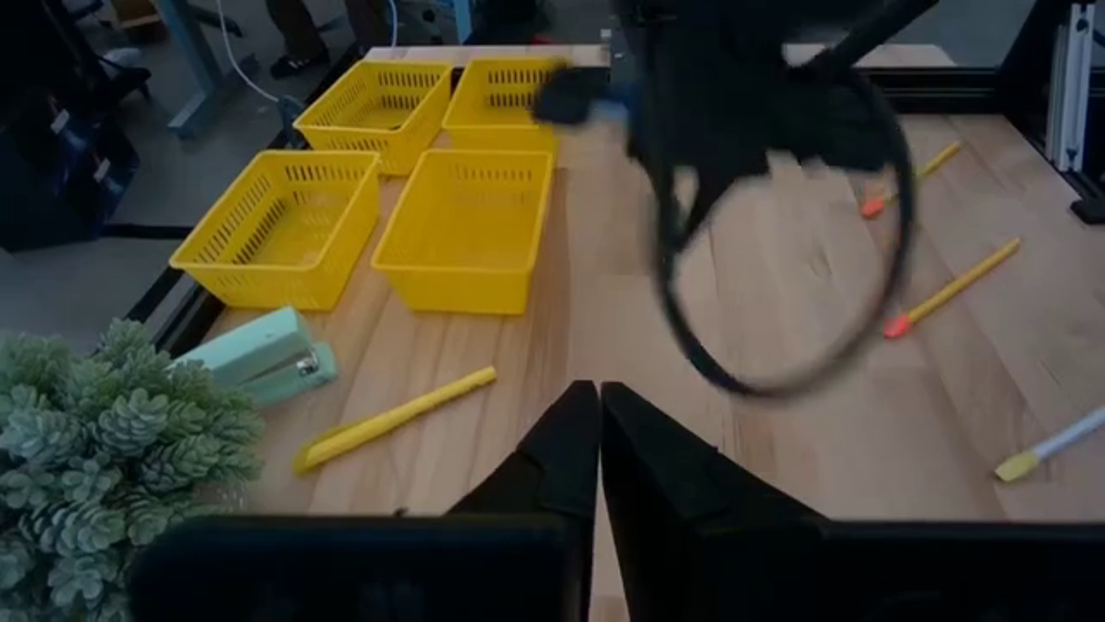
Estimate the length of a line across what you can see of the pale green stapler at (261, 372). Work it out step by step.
Actual size ~ 5.4 cm
Edges: (241, 327), (275, 401)
Size in the image = sqrt((275 - 241)**2 + (401 - 327)**2) = 81 px
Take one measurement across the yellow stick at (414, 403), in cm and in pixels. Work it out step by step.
Actual size ~ 13.4 cm
Edges: (294, 462), (492, 366)
Size in the image = sqrt((492 - 294)**2 + (462 - 366)**2) = 220 px
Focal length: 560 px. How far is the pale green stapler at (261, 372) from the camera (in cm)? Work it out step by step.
Distance from the camera = focal length * actual size / size in the image = 560 * 5.4 / 81 = 37.3 cm
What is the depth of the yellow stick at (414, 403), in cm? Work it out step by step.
Distance from the camera = focal length * actual size / size in the image = 560 * 13.4 / 220 = 34.1 cm
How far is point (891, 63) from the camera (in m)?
0.67
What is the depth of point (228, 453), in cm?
25.5
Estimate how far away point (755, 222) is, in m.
0.49
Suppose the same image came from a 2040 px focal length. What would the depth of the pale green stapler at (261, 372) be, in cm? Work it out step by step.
Distance from the camera = focal length * actual size / size in the image = 2040 * 5.4 / 81 = 136.0 cm
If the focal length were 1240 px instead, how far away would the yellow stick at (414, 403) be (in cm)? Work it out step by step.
Distance from the camera = focal length * actual size / size in the image = 1240 * 13.4 / 220 = 75.5 cm
